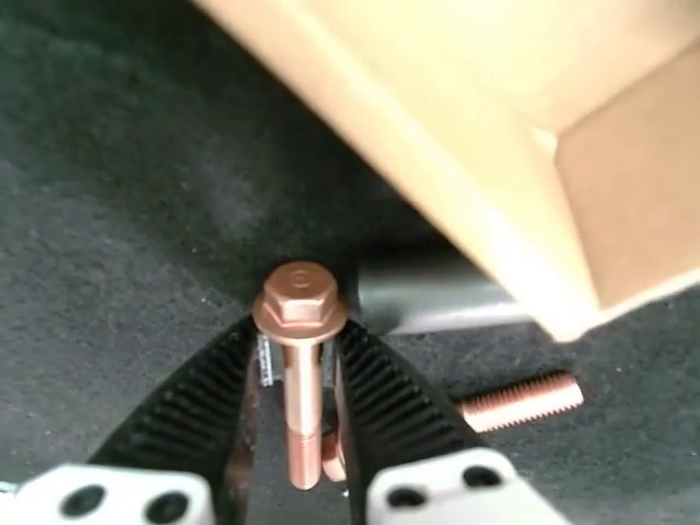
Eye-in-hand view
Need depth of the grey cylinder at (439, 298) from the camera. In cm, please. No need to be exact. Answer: 10 cm
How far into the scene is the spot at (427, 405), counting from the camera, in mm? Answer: 90 mm
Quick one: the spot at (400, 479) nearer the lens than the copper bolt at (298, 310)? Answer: Yes
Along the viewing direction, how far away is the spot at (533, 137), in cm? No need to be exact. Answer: 8 cm
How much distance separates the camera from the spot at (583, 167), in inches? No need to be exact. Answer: 3 in
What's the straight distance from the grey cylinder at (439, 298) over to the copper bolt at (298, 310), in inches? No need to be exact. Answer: 1 in
